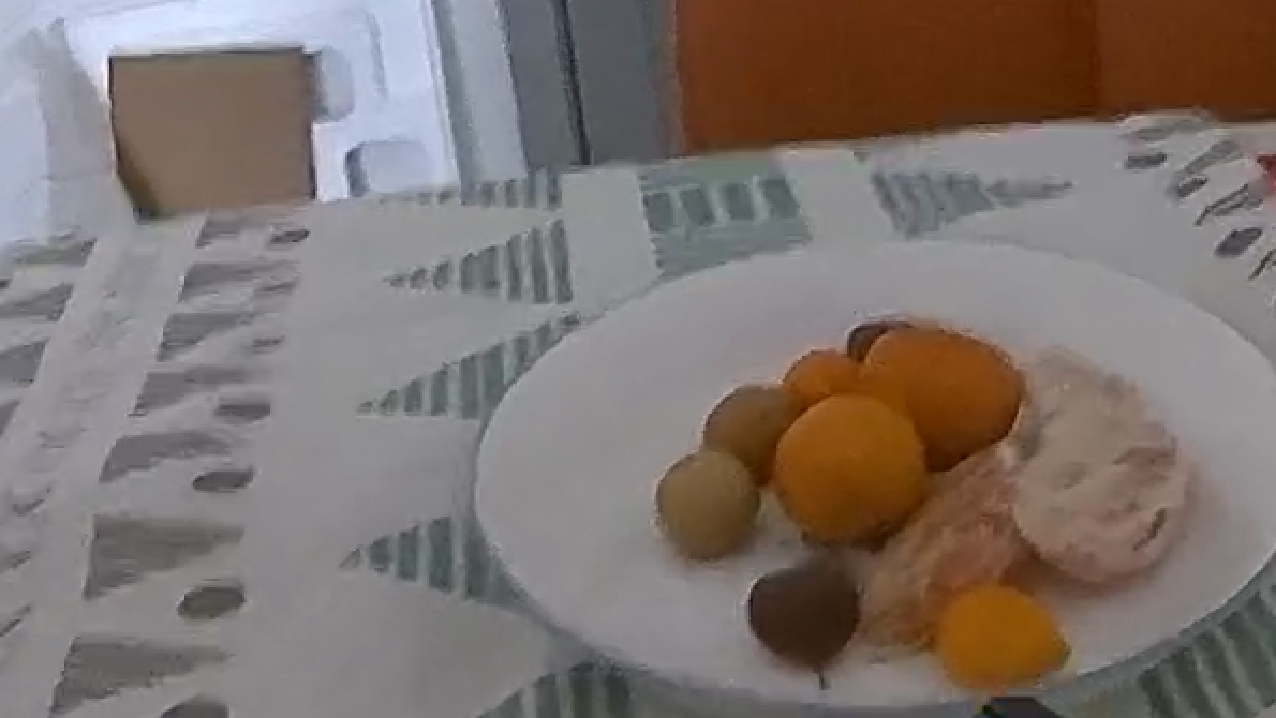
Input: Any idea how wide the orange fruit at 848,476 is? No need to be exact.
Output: around 38 mm
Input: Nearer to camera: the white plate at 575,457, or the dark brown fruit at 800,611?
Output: the dark brown fruit
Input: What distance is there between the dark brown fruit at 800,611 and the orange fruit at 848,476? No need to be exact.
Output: around 43 mm
